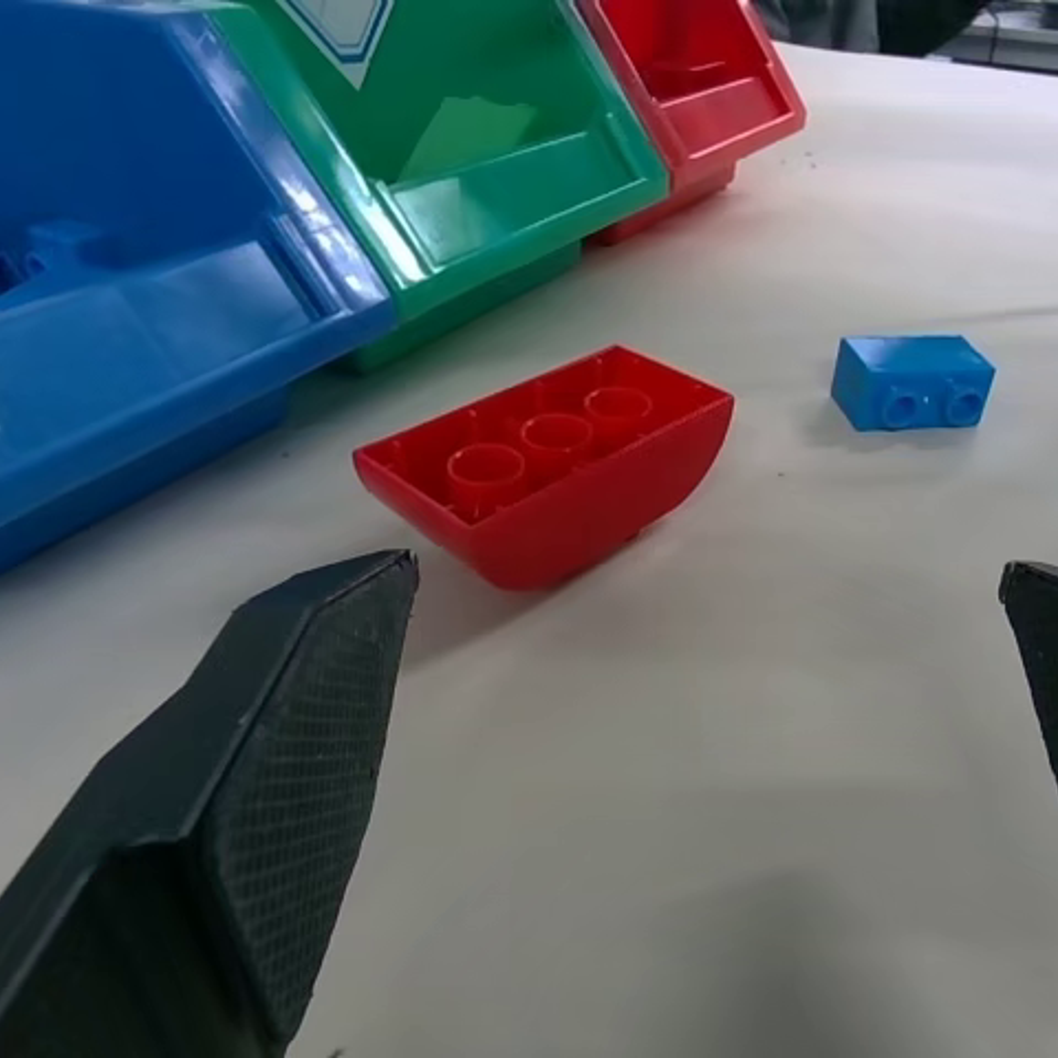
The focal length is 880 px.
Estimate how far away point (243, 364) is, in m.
0.159
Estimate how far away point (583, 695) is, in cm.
13.9
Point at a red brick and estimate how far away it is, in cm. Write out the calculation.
Pixel: (549, 461)
Endpoints: (523, 381), (596, 563)
Apparent span = √((596 − 523)² + (563 − 381)²) = 196 px
True span ≈ 3.7 cm
Depth = focal length × true span / apparent span = 880 × 3.7 / 196 = 16.6 cm
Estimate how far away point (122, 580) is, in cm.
15.7
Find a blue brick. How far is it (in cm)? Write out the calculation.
Pixel: (915, 382)
Endpoints: (832, 383), (992, 383)
Apparent span = 992 − 832 = 160 px
True span ≈ 3.8 cm
Depth = focal length × true span / apparent span = 880 × 3.8 / 160 = 20.9 cm
